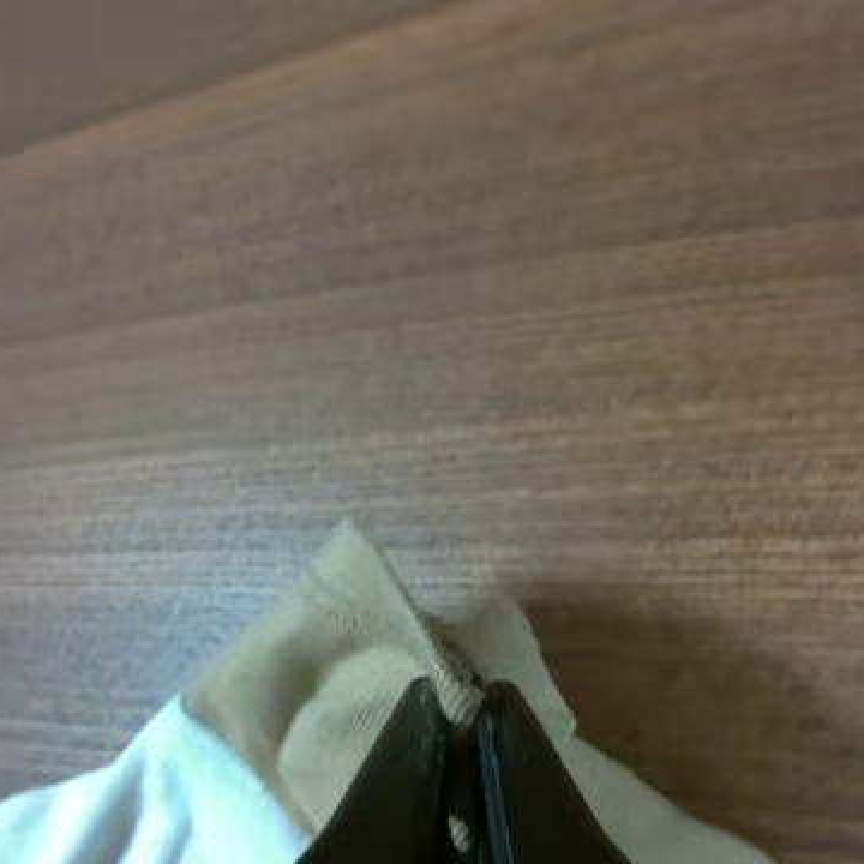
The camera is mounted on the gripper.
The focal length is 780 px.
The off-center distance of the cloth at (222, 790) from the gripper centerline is 4.8 cm to the left.
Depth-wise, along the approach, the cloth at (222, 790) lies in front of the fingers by 3.3 cm.
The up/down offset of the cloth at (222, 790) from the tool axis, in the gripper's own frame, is 5.2 cm down.
